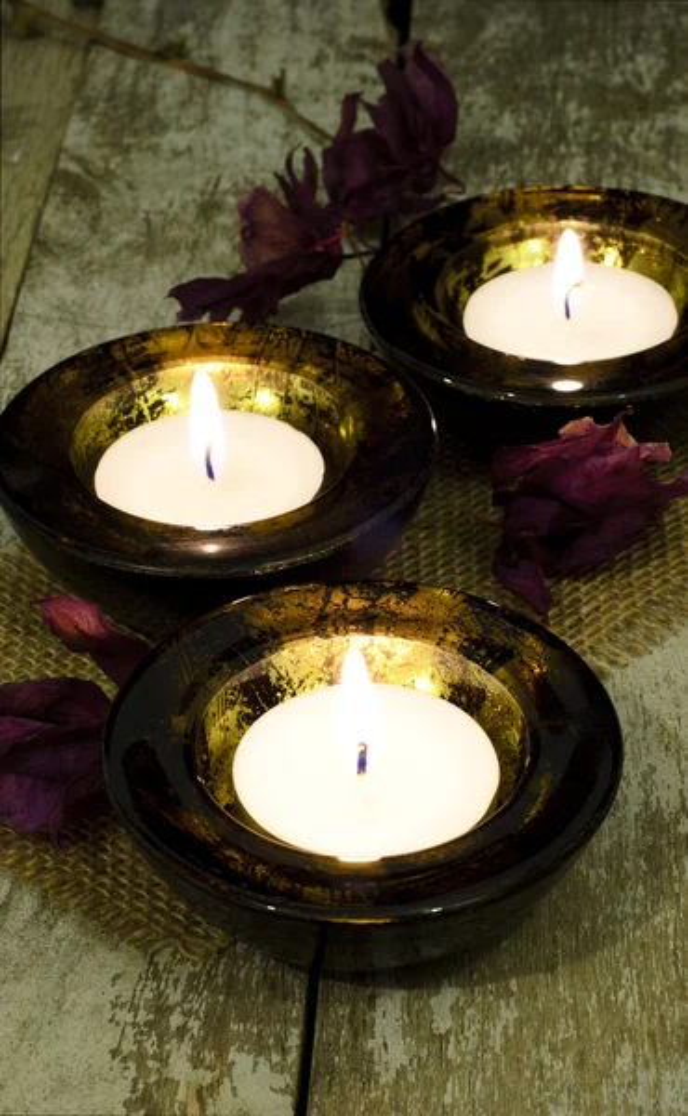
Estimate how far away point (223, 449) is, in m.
0.518
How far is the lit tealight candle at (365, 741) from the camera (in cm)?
45.9
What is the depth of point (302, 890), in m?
0.448
